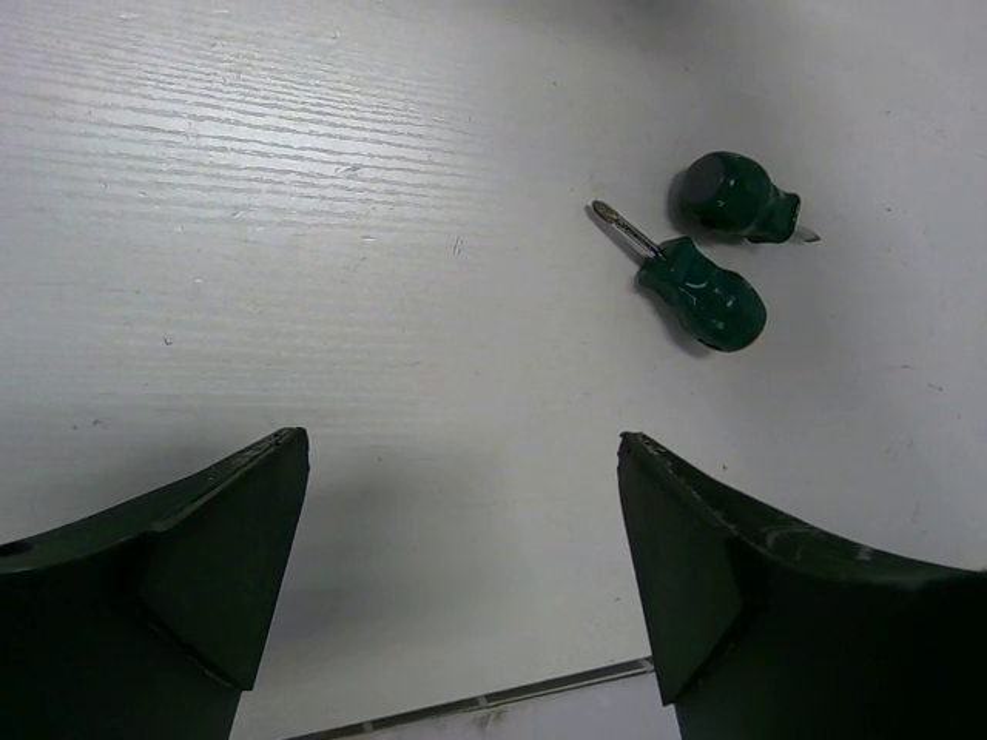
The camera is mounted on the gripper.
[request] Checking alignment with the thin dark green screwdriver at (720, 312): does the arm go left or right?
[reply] right
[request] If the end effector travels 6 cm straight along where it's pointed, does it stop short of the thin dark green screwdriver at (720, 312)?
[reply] yes
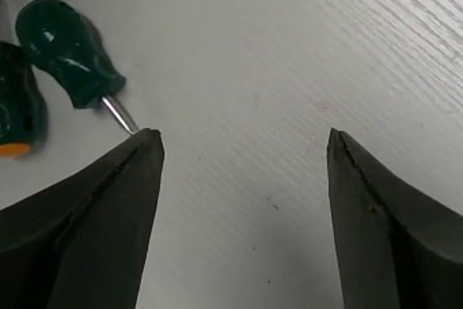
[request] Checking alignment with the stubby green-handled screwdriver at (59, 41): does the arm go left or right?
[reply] left
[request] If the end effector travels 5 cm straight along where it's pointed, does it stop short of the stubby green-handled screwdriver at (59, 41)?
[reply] yes
